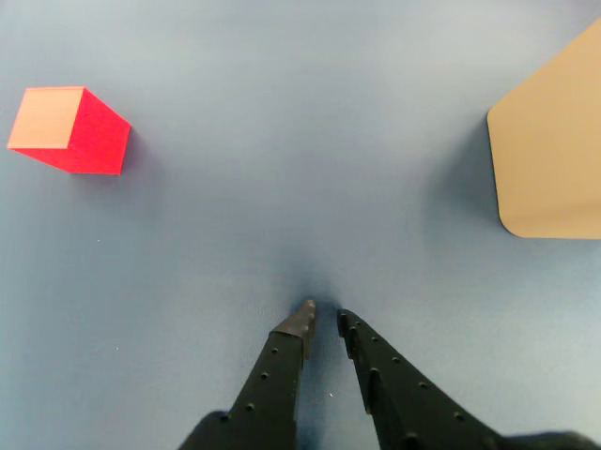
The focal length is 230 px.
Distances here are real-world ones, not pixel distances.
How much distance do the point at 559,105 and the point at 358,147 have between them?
0.291 ft

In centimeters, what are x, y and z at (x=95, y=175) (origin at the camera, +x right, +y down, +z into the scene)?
(-12.2, -3.0, 14.1)

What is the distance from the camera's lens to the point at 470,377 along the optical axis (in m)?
0.124

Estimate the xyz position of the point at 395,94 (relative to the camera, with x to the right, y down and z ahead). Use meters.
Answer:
(0.064, -0.082, 0.145)

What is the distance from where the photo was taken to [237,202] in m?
0.137

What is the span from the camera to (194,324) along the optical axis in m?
0.129

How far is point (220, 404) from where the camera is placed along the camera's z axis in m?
0.123

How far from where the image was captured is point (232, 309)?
0.425 ft

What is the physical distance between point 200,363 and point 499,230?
18.5 cm

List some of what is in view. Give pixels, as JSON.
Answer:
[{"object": "red cube", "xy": [70, 130]}]

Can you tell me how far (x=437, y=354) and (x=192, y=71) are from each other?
224 mm

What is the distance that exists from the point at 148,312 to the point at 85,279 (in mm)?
42

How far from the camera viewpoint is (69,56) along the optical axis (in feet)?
0.502

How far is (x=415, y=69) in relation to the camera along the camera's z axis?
14.7 cm

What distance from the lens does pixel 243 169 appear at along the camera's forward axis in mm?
140
